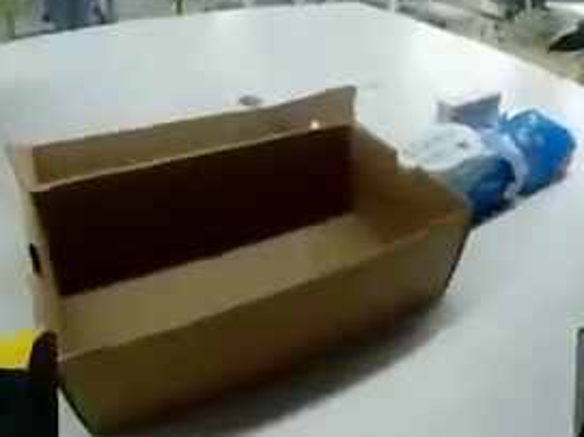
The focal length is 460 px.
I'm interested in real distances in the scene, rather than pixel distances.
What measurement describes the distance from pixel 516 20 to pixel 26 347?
488.7 cm

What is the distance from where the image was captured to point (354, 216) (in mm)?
442

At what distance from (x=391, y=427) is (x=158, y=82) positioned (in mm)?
616

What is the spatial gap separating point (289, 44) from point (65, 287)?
71.9cm

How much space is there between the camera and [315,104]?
0.47 metres

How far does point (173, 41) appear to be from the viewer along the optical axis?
0.87m

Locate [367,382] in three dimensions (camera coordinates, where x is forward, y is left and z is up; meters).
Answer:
(0.298, -0.050, -0.114)

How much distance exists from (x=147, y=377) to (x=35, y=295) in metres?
0.07

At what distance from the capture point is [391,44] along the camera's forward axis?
0.95m

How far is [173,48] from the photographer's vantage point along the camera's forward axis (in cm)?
84.5

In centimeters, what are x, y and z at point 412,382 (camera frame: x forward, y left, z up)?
(29.7, -8.1, -11.6)

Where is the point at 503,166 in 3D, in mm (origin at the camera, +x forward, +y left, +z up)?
(440, -220, 48)

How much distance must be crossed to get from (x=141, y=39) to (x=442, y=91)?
0.62 meters

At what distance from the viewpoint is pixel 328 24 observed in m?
1.05

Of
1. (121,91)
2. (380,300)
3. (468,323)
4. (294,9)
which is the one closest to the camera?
(380,300)

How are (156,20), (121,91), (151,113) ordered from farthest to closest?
(156,20), (121,91), (151,113)

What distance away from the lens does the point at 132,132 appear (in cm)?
46.8

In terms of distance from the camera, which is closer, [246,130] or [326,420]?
[326,420]

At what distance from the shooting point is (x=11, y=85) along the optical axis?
66.7 centimetres

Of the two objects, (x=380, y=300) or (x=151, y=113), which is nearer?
(x=380, y=300)

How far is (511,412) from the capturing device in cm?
27.1

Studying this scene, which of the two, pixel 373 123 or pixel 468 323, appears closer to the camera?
pixel 468 323

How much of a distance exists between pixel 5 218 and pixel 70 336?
181 millimetres
